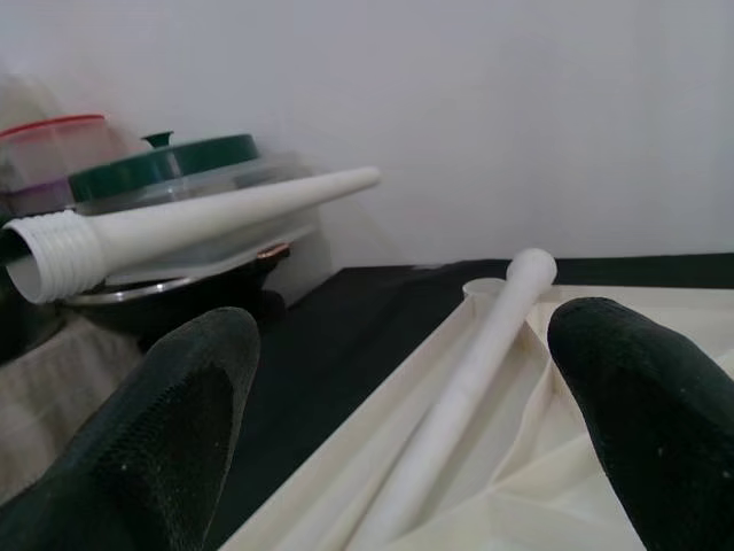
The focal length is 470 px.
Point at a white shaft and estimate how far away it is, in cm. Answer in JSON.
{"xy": [393, 511], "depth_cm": 25.7}
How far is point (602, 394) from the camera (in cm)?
8.1
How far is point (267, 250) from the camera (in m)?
0.69
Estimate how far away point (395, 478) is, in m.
0.28
